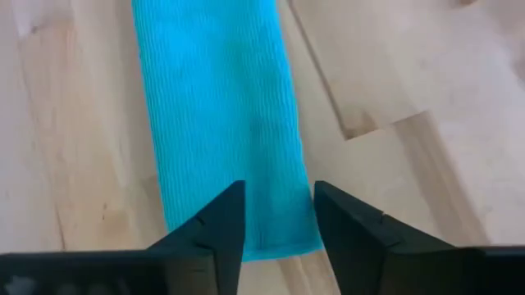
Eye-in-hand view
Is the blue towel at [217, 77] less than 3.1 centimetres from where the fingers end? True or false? false
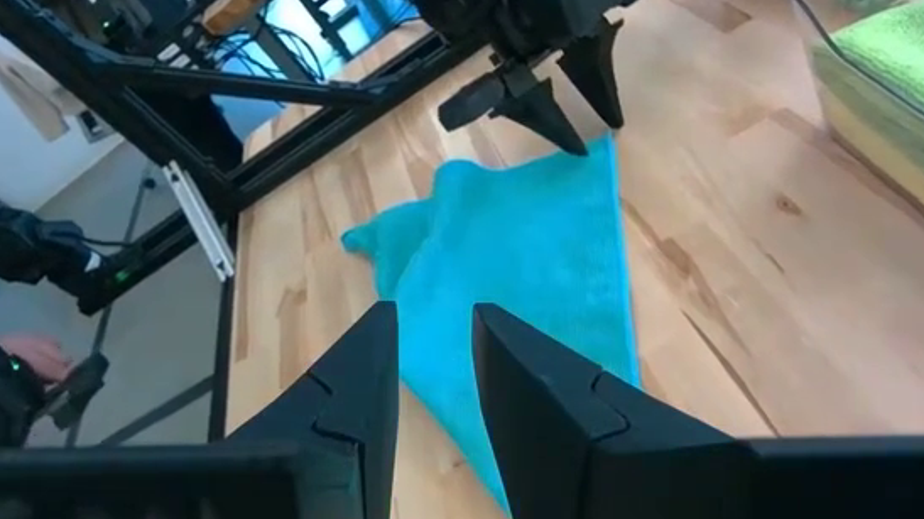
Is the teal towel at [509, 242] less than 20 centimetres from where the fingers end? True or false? false
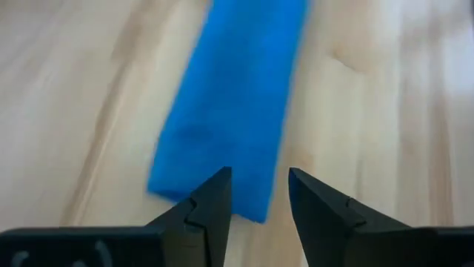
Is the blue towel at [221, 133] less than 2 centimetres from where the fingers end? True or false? false
